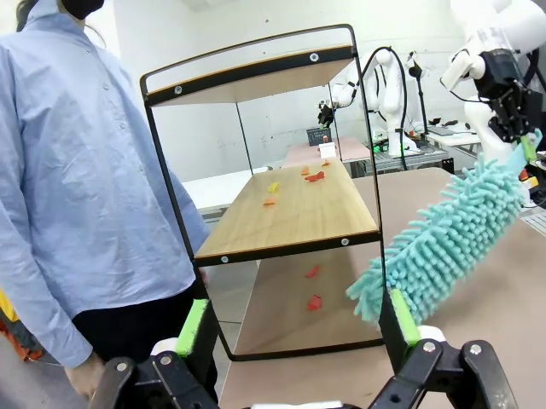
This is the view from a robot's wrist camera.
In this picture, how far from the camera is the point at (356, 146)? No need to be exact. 218 centimetres
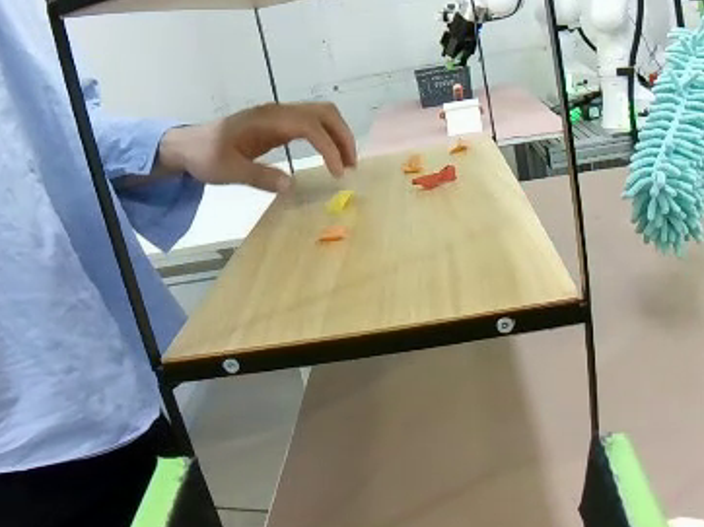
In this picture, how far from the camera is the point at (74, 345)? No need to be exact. 50 centimetres
